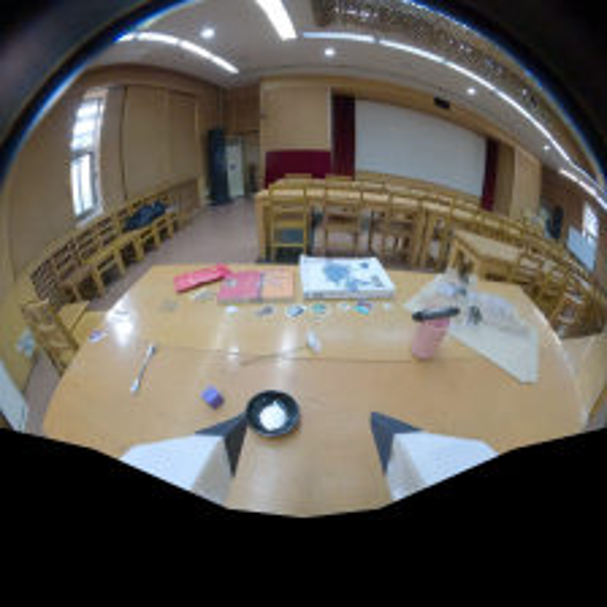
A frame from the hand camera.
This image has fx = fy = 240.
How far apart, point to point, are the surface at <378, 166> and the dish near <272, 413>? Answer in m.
6.55 m
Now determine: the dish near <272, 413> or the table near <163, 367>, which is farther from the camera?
the table
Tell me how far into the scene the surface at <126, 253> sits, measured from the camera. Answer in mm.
2654 mm
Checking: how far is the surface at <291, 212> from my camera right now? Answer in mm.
2328 mm
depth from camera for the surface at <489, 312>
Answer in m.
0.61 m
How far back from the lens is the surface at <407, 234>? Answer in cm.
237 cm
